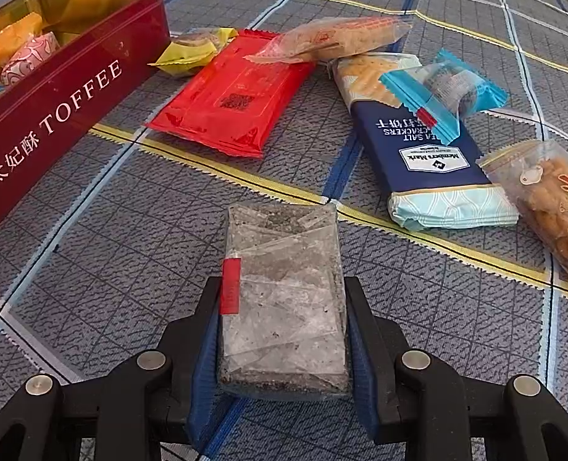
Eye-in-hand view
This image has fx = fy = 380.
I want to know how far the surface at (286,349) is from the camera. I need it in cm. approximately 9.6 cm
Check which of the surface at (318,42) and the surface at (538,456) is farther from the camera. the surface at (318,42)
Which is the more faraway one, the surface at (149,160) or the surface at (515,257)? the surface at (149,160)
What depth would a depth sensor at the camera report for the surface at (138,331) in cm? approximately 12.5 cm
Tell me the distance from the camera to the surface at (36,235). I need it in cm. approximately 14.8 cm
